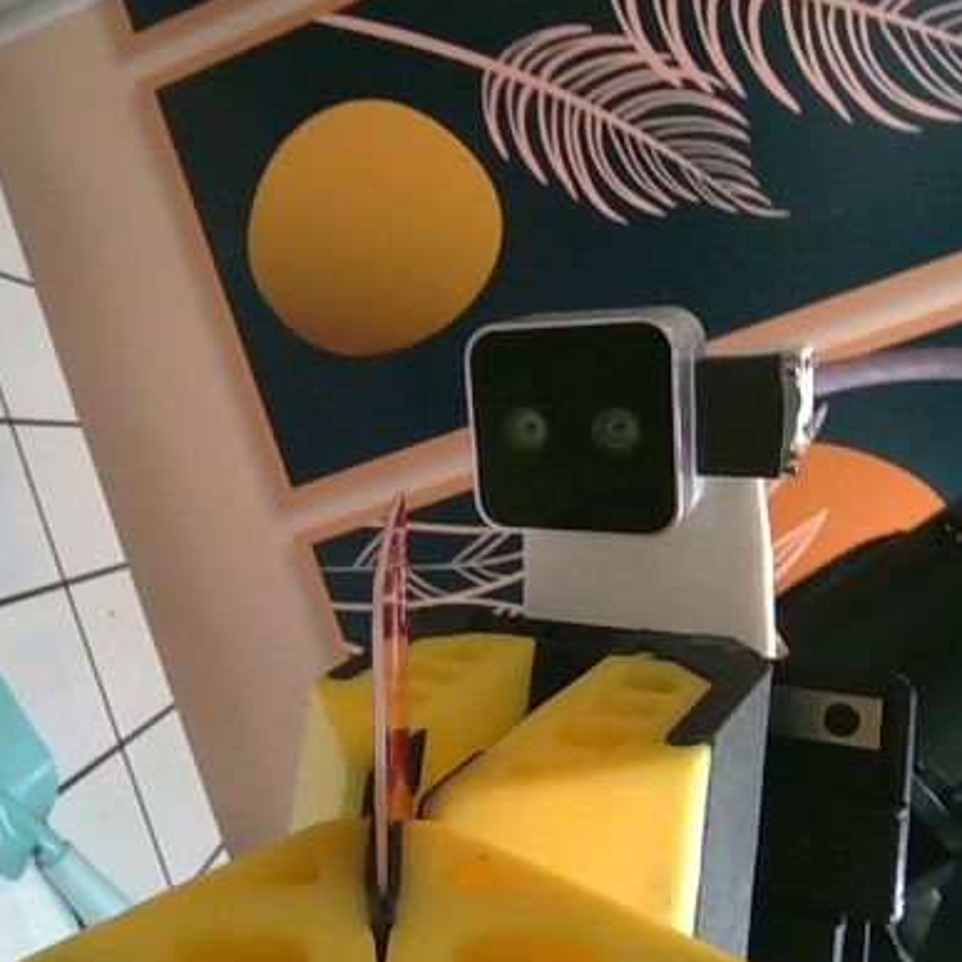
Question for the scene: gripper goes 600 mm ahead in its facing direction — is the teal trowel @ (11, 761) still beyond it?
no

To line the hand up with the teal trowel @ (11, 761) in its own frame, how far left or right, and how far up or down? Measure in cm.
left: 16.5, down: 22.6

